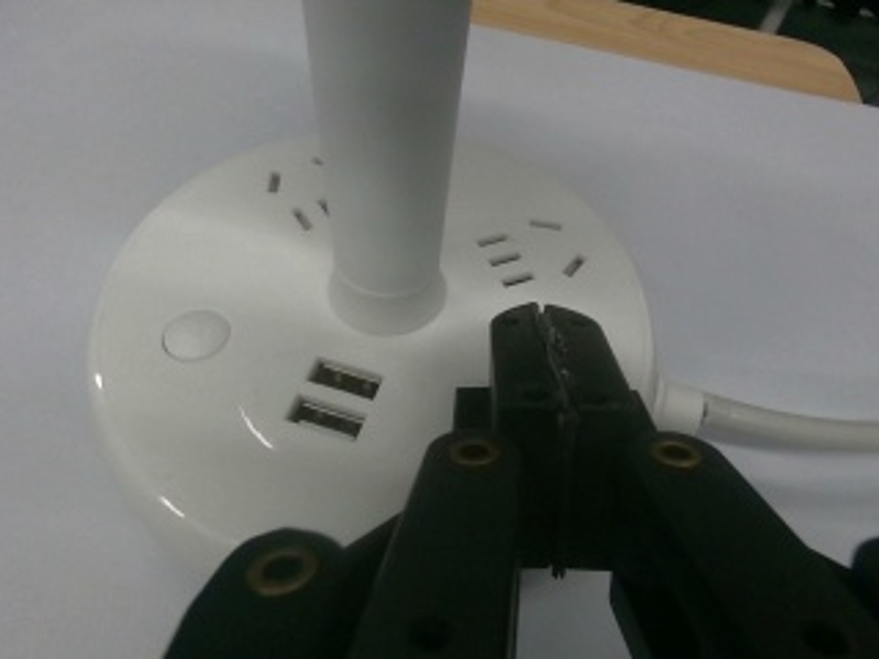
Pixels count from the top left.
[INFO] width (the white button) (metres): 0.012
[INFO] measured depth of the white button (metres): 0.116
